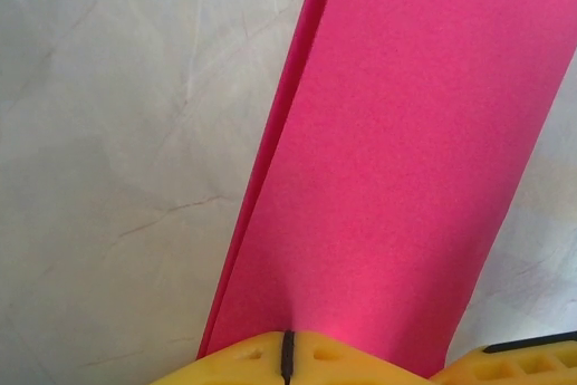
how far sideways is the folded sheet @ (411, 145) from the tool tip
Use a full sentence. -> The left/right displacement of the folded sheet @ (411, 145) relative to the tool tip is 26 mm to the right.
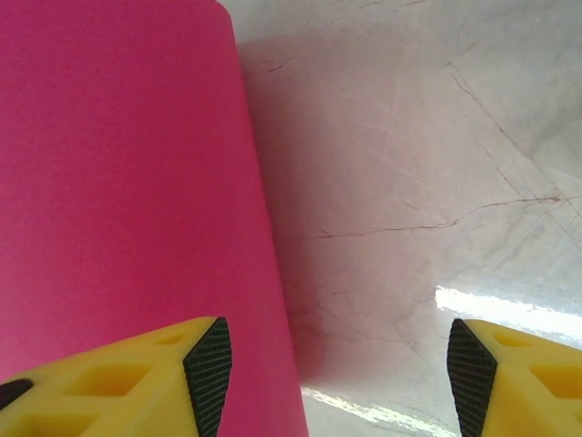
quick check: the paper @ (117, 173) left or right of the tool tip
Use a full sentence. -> From the hand's current position, the paper @ (117, 173) is to the left.
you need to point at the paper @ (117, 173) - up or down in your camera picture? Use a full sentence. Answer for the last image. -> To aim directly at the paper @ (117, 173), the end effector must shift, in its own camera frame, up.
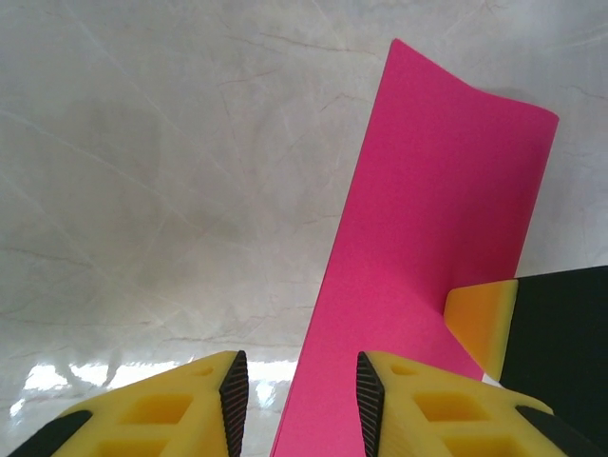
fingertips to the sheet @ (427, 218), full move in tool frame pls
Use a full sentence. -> The TCP reaches the sheet @ (427, 218) after a tool-frame translation of 53 mm to the right, 8 mm up and 74 mm forward.
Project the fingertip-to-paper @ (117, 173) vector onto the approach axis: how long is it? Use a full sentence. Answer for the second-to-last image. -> The remaining forward travel before the fingers are even with the paper @ (117, 173) is 46 mm.
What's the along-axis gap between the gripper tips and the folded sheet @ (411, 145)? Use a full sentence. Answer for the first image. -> The folded sheet @ (411, 145) lies ahead of the gripper tips, along the gripper axis, by 17 mm.
